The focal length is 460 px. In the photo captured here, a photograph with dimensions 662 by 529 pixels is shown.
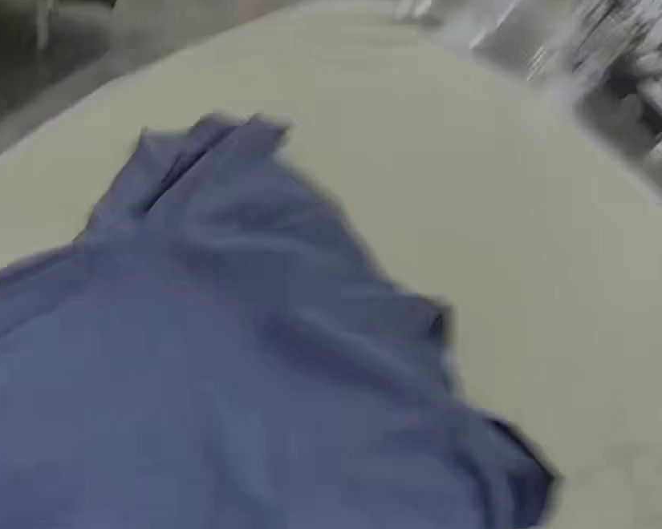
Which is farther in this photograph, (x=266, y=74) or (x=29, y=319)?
(x=266, y=74)

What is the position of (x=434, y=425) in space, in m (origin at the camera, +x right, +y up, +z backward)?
(0.070, -0.106, -0.285)

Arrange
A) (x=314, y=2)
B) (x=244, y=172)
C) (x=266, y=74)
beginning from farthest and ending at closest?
1. (x=314, y=2)
2. (x=266, y=74)
3. (x=244, y=172)

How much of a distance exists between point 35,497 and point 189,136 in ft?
0.940

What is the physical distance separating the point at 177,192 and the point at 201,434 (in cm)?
17.8

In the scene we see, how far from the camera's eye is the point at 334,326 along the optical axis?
0.304 metres

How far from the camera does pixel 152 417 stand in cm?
22.8

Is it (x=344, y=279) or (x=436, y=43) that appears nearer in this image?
(x=344, y=279)

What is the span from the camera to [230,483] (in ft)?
0.725

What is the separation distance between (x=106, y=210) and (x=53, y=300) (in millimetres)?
78

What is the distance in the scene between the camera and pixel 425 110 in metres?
0.525

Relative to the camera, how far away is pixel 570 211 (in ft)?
1.733

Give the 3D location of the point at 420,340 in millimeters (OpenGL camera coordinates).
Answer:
(65, -54, -323)

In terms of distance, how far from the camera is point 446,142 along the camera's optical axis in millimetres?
499

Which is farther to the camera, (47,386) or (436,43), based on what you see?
(436,43)

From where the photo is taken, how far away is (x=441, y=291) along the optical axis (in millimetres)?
362

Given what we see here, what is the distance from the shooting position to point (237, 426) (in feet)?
0.794

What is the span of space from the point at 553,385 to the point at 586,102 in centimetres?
260.8

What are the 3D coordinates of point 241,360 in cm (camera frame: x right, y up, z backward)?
(-5.4, -5.7, -26.8)

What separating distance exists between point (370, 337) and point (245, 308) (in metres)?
0.088

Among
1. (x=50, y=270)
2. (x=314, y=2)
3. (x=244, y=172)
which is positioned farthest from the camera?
(x=314, y=2)

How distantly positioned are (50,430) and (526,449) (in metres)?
0.310

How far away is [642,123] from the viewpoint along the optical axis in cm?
268.3
